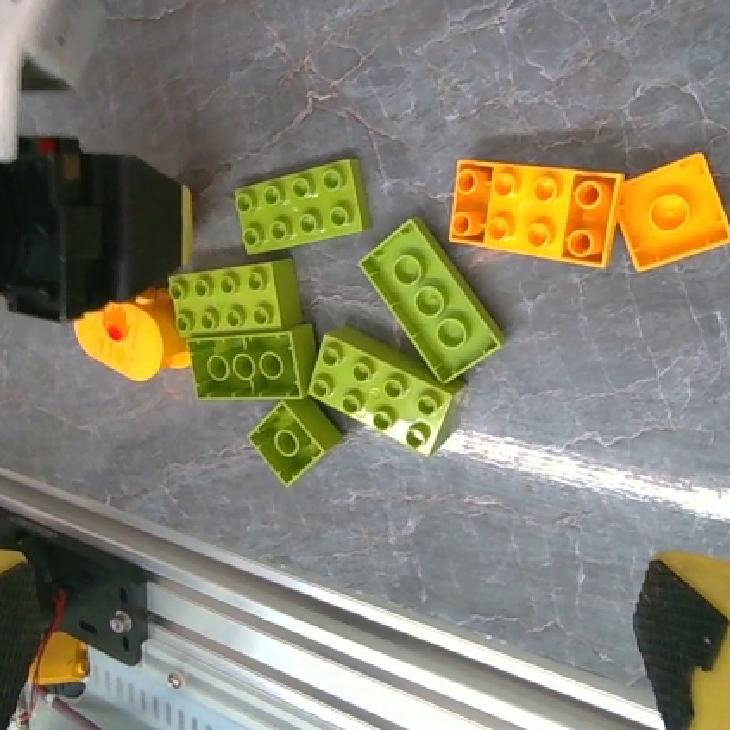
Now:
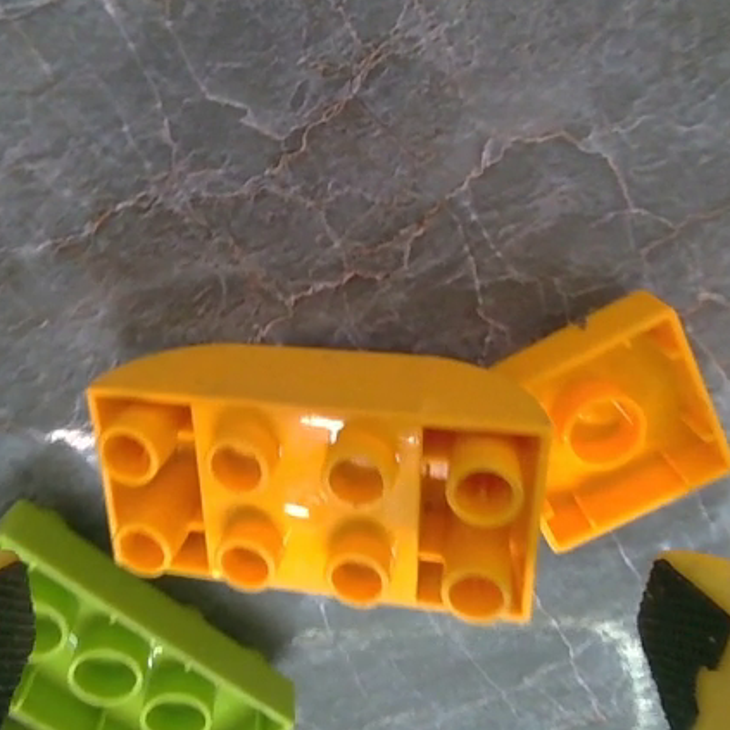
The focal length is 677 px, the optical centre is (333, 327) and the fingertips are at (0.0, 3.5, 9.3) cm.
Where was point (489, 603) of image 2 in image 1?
[584, 246]
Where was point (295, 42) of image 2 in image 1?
[565, 43]
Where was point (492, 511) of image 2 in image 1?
[590, 203]
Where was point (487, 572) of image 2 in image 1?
[586, 232]
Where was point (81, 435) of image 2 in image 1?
[447, 195]
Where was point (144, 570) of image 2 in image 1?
[459, 234]
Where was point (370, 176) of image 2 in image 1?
[586, 98]
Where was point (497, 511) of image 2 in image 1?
[592, 203]
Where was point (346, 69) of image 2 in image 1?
[583, 54]
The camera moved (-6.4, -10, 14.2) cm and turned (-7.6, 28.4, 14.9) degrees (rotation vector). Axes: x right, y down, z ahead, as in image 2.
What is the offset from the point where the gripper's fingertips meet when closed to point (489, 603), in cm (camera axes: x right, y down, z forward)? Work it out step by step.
Match in image 1: (584, 246)
Lens distortion: small
With the camera's turn undone = (584, 246) rotated by (7.6, -28.4, -14.9) degrees = (202, 140)
Shift in y = 140 − 603 = -463 px
Pixels from centre = 140 − 327 = -187 px
Depth = (focal length × move down − pixels from centre × move ahead) / shift = (677 × (-10) − (-187) × 14.2) / (-463) = (-6770 − (-2655.4)) / (-463) = -4114.6 / (-463) = 8.9 cm
Right of the camera = (x − centre x) × depth / focal length = (489 − 333) × 8.9 / 677 = 2.1 cm
Down from the camera = (y − centre y) × depth / focal length = (603 − 327) × 8.9 / 677 = 3.6 cm
From the fingertips = (right, down, depth) − fingertips = (2.1, 3.6, 8.9) − (0.0, 3.5, 9.3) = (2.1, 0.1, -0.4) cm
Would closing now pinch that exact spot? maybe
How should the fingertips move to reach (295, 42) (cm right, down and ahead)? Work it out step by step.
Match in image 1: (565, 43)
Lens distortion: small
With the camera's turn undone = (565, 43) rotated by (7.6, -28.4, -14.9) degrees = (130, -73)
Shift in x = 130 − 295 = -165 px
Pixels from centre = 130 − 333 = -203 px
Depth = (focal length × move right − pixels from centre × move ahead) / shift = (677 × (-6.4) − (-203) × 14.2) / (-165) = (-4332.8 − (-2882.6)) / (-165) = -1450.2 / (-165) = 8.8 cm
Right of the camera = (x − centre x) × depth / focal length = (295 − 333) × 8.8 / 677 = -0.5 cm
Down from the camera = (y − centre y) × depth / focal length = (42 − 327) × 8.8 / 677 = -3.7 cm
From the fingertips = (right, down, depth) − fingertips = (-0.5, -3.7, 8.8) − (0.0, 3.5, 9.3) = (-0.5, -7.2, -0.5) cm
Would closing now pinch that exact spot? no
